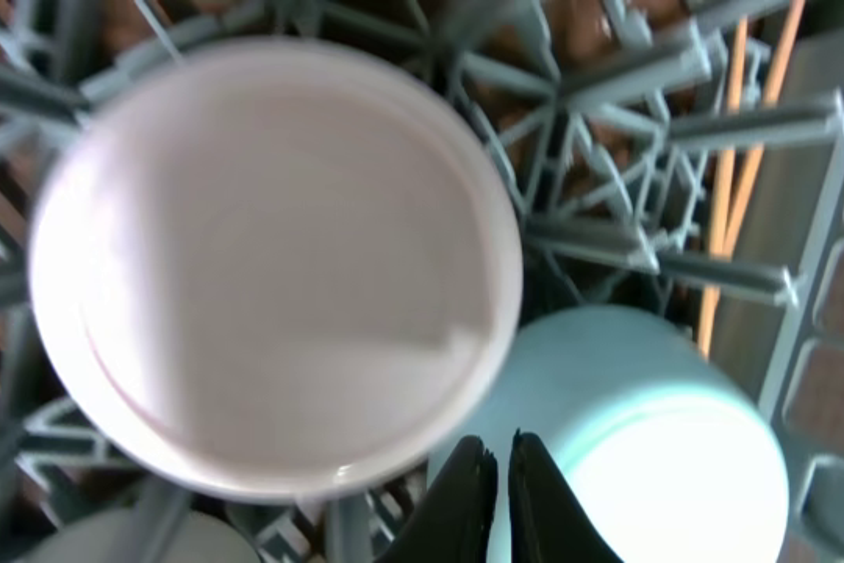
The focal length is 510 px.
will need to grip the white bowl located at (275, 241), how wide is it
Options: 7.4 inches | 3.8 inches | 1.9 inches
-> 3.8 inches
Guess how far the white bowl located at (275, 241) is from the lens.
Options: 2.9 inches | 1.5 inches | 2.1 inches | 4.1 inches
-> 4.1 inches
